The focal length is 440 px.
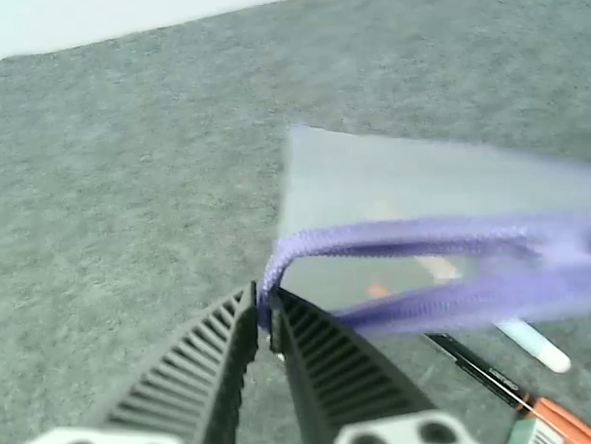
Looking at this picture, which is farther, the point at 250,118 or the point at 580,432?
the point at 250,118

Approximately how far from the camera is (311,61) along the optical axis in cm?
38.2

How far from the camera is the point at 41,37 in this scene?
388mm

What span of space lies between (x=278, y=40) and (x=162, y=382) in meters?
0.372

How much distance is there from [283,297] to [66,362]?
190mm

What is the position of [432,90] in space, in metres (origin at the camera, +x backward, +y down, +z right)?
(-0.360, -0.107, 0.111)

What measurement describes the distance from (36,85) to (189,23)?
0.146 meters

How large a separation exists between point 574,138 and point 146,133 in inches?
12.74

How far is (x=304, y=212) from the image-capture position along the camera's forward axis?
11.79 inches

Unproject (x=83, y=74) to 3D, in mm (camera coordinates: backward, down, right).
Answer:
(-383, -128, -185)

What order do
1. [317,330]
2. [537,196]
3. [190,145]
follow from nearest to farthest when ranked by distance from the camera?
[317,330] < [537,196] < [190,145]

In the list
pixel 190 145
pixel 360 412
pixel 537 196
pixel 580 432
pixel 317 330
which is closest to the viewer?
pixel 360 412

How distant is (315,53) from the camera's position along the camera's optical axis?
1.275ft

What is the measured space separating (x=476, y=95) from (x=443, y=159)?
2.94 inches

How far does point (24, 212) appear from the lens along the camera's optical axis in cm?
30.6

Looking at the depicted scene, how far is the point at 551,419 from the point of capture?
0.218 meters

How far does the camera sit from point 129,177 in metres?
0.320

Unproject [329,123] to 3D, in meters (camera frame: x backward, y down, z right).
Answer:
(-0.343, -0.077, 0.026)

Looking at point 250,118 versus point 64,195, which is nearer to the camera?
point 64,195

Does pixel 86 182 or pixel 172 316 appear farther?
pixel 86 182

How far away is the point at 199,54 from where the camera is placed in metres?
0.393

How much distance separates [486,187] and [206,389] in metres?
0.274

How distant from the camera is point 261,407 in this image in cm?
23.4
